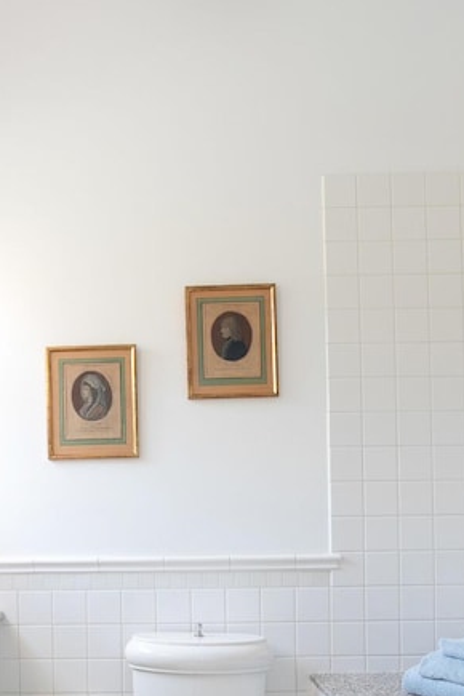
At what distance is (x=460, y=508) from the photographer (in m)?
2.04

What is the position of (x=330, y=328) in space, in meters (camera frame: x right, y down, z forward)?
(0.29, -0.03, 2.12)

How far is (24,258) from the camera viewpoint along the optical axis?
2.05m

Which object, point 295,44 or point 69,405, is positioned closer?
point 69,405

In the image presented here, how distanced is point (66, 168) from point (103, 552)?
1.21m

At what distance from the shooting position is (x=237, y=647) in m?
1.65

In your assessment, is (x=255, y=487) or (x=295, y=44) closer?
(x=255, y=487)

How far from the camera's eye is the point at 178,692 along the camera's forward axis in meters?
1.59

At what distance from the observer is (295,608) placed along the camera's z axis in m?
1.89

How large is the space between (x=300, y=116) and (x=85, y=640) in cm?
177

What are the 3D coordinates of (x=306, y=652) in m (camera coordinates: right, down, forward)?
(0.24, 0.94, 1.86)

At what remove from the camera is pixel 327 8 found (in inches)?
93.6

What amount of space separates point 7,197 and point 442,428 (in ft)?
5.05

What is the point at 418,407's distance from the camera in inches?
82.6

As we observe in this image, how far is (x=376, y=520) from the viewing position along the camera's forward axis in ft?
6.56

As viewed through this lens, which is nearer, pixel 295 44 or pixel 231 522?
pixel 231 522

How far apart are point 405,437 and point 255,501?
0.50 meters

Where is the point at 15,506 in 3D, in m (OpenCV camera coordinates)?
(-0.68, 0.49, 1.86)

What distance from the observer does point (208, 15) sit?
2.31 meters

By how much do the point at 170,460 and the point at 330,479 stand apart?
50 centimetres

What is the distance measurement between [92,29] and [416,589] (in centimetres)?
202
